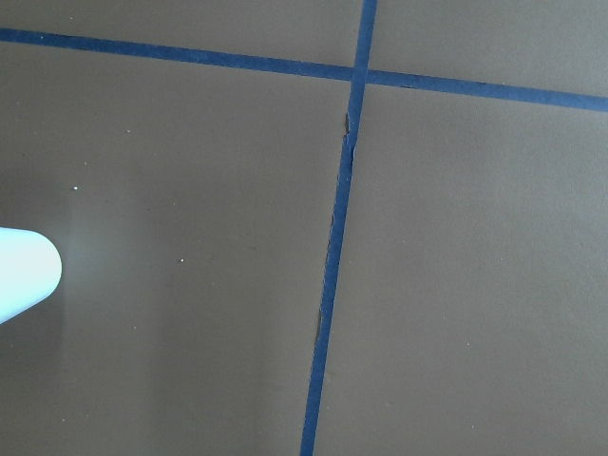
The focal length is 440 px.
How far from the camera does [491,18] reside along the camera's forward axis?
1.051ft

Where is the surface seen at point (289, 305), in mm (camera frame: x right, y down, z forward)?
(-12, 61, 340)

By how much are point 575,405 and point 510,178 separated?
0.591 feet

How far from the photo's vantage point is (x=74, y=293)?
34.8 cm

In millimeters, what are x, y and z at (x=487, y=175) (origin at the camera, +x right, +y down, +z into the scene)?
(136, -38, 327)

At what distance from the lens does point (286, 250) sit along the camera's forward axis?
0.34 meters

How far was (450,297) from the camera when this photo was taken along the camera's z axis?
1.093 feet

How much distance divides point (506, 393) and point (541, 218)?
13.6cm

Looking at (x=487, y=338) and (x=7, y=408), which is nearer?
(x=487, y=338)

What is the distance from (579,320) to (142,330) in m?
0.34

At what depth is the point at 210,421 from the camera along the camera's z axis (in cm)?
34.8

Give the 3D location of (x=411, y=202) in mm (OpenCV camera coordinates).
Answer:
(80, -18, 330)

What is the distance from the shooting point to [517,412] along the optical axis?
13.20 inches

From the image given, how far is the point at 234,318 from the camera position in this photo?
1.123ft

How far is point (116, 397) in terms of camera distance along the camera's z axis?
0.35 m

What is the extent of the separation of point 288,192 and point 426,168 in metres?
0.10

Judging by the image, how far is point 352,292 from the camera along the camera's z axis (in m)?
0.34

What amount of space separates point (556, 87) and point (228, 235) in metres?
0.27

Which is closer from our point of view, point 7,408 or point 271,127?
point 271,127

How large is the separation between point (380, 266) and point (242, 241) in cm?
10.7
